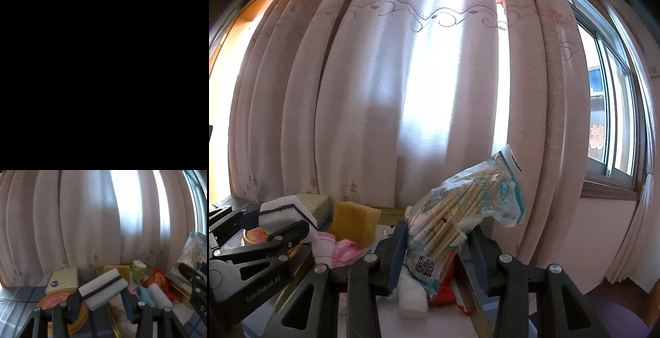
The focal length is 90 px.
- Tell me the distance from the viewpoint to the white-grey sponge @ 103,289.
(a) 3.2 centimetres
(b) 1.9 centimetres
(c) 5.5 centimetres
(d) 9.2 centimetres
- (d)
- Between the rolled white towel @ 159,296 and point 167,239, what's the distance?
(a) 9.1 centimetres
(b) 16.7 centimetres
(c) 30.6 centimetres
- (c)
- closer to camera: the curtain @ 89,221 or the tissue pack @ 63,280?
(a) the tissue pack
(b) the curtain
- (a)
